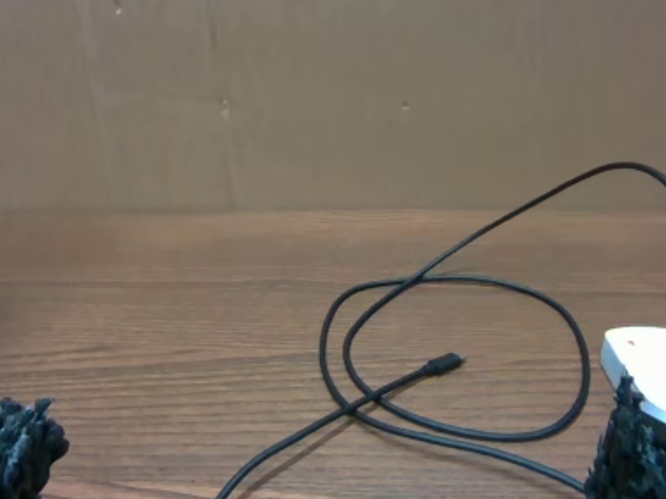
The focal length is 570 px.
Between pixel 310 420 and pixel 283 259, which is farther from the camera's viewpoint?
pixel 283 259

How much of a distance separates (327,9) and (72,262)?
35.3cm

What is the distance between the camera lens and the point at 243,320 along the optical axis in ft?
1.487

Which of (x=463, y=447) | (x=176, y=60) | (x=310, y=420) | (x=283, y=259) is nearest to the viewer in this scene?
(x=463, y=447)

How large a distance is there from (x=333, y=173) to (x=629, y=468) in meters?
0.550

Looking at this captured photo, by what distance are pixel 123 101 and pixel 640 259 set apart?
21.20 inches

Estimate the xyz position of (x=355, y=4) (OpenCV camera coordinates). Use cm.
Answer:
(2.2, -23.9, 54.5)

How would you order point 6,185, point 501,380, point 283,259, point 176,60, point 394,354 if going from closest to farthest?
point 501,380, point 394,354, point 283,259, point 176,60, point 6,185

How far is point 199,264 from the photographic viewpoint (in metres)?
0.541

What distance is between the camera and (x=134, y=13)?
569 mm

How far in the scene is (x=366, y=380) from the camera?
384 millimetres

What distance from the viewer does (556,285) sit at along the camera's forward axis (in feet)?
1.558

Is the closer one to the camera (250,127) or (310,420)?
(310,420)

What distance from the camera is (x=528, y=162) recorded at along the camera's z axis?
59.7 cm

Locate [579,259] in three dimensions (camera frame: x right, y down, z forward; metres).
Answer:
(0.220, 0.008, 0.512)

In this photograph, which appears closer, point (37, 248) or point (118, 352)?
point (118, 352)

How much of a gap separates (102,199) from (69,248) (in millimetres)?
103

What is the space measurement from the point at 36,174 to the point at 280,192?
29.2cm

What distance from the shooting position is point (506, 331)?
42.4 centimetres

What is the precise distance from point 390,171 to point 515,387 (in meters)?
0.306

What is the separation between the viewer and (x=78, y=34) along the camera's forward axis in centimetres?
58.4

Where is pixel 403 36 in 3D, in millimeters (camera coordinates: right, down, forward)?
(69, -211, 553)

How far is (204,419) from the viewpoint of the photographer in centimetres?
36.1
